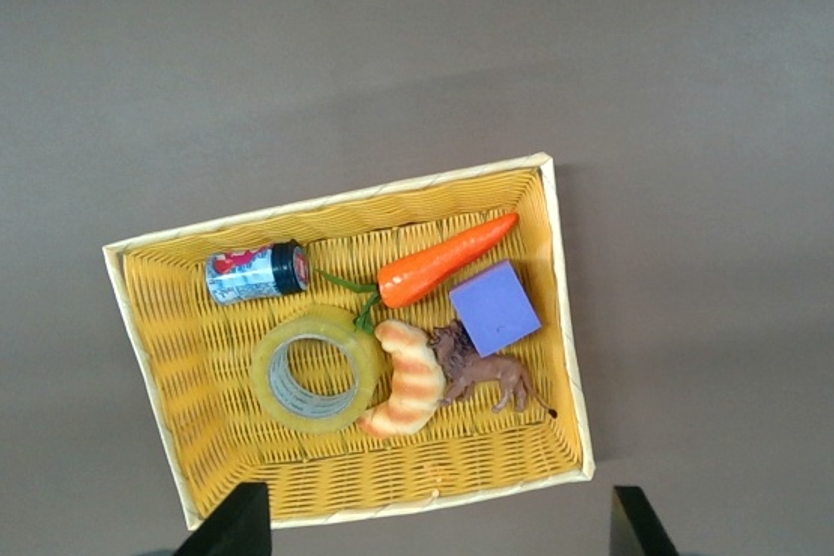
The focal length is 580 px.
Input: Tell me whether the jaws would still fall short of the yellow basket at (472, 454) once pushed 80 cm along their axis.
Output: nope
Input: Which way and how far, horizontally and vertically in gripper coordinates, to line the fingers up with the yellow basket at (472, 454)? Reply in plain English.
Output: The in-plane displacement from the gripper axis to the yellow basket at (472, 454) amounts to 0.3 cm to the right and 14.8 cm down.
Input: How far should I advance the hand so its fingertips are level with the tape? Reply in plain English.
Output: The forward offset of the tape from the gripper's fingertips along the approach axis is 36.9 cm.
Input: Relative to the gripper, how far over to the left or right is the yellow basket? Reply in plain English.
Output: Centering the tool tip on the yellow basket calls for a sideways translation of 0.3 cm to the right.
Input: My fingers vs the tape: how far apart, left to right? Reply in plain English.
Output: Lining my fingers up with the tape takes a sideways move of 15.2 cm to the left.
